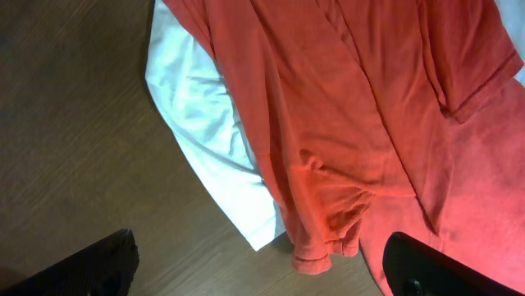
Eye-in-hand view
[request] How much do the fingers need to go left or right to get in line with the fabric seen at column 184, row 80?
[reply] 74 millimetres to the left
[request] How far ahead of the fingertips is the fabric seen at column 184, row 80, measured along the gripper's pointing direction?
[reply] 189 millimetres
[request] As viewed from the wrist camera, by how much is the fabric seen at column 184, row 80 above or below the gripper's line?
[reply] 22 millimetres up
